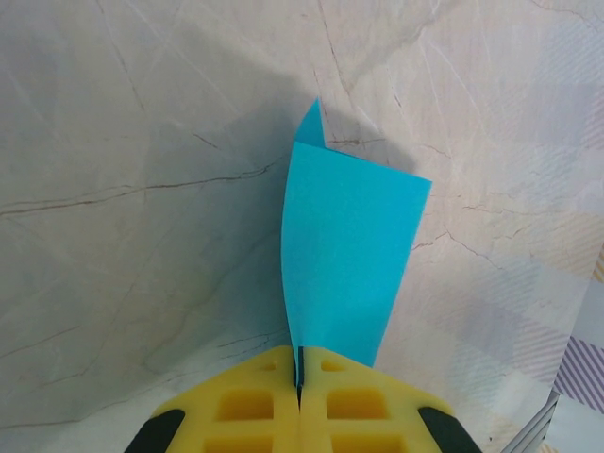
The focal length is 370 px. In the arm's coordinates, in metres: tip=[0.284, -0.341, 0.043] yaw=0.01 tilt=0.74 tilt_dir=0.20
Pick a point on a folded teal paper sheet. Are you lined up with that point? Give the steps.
Folded teal paper sheet: at (344, 264)
Going straight down, the gripper lands at: (244, 327)
Offset right in the picture: about 0.035 m
Offset up in the picture: about 0.012 m
Picture right, in the arm's axes = (cos(yaw), sin(yaw)) = (cos(0.01), sin(0.01)) = (1.000, 0.010)
Picture up, in the arm's axes = (-sin(yaw), cos(yaw)) = (-0.010, 1.000)
Move = offset right * picture right + offset up * picture up = 0.035 * (1.000, 0.010) + 0.012 * (-0.010, 1.000) = (0.035, 0.012) m
Target = tip + move = (0.284, -0.341) + (0.035, 0.012) = (0.319, -0.329) m
Distance to move = sqrt(0.035^2 + 0.012^2) = 0.037 m
Lined up (within 0.02 m)? 0.037 >= 0.02, so no
